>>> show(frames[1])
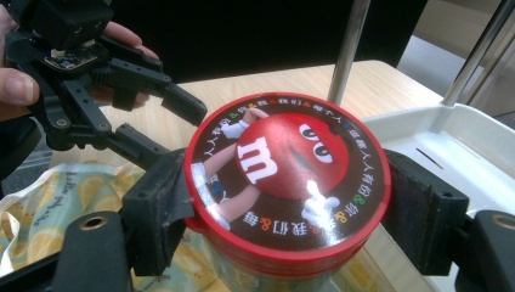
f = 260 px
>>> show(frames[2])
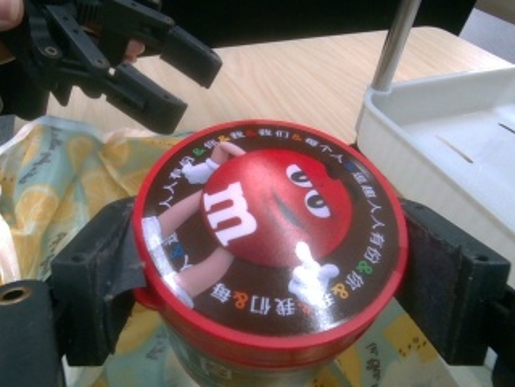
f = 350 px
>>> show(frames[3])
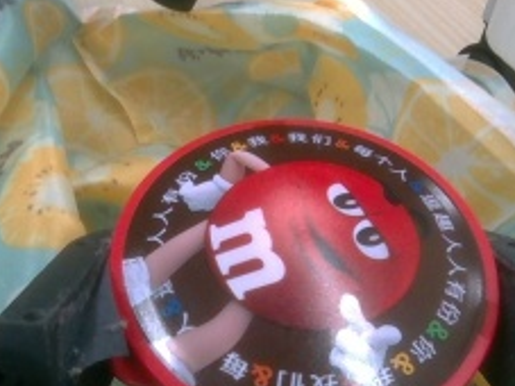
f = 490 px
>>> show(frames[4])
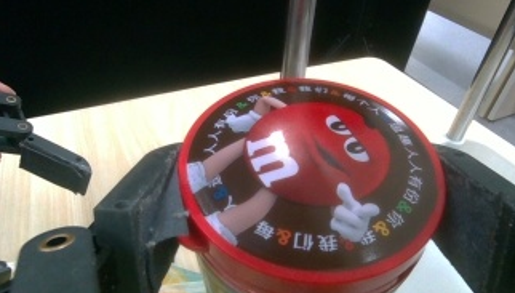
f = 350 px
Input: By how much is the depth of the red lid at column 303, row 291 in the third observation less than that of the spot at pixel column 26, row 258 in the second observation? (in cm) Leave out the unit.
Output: 8
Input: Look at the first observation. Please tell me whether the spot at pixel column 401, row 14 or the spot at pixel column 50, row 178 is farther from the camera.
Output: spot at pixel column 401, row 14
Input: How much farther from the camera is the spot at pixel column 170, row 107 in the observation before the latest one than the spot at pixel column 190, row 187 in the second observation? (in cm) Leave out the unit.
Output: 14
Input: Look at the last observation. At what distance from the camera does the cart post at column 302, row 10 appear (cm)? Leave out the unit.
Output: 14
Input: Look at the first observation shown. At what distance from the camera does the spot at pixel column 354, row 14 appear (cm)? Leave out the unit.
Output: 18
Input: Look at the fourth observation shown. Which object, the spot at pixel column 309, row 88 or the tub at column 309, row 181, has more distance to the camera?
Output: spot at pixel column 309, row 88
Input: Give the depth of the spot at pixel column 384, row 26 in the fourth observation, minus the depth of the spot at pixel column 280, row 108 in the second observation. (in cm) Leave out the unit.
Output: 100
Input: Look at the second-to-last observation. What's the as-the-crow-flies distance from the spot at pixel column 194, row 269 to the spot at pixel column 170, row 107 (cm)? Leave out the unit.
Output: 16
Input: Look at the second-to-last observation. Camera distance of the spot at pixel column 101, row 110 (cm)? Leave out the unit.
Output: 21
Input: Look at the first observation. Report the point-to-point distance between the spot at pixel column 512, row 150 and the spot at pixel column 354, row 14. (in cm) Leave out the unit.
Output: 22
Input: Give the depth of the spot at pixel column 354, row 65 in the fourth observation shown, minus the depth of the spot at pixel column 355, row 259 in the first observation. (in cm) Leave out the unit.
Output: 31
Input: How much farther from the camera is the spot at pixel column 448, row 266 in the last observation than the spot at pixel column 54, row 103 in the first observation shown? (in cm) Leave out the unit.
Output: 6
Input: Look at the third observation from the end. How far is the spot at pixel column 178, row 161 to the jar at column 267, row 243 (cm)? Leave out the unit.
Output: 3
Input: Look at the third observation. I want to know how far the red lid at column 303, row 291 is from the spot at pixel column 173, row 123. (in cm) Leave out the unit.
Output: 16
